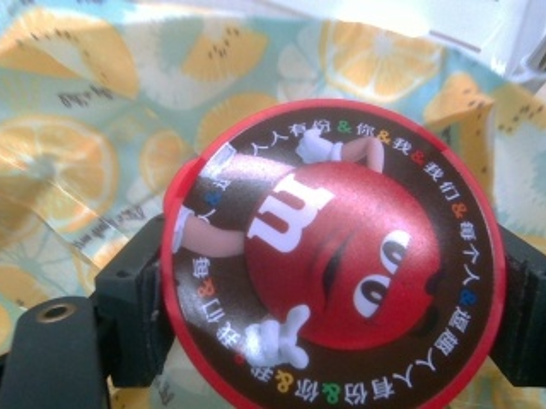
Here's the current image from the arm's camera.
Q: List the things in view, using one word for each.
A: Container, gripper, sheet
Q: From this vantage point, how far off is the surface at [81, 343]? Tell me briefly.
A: Close to 0.057m.
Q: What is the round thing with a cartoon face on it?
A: It looks like a round M&M's candy container with a red rim.
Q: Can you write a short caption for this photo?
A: A black gripper holds a round candy container above a fruit-patterned sheet.
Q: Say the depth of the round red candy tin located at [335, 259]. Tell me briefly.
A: Depth: 0.070m.
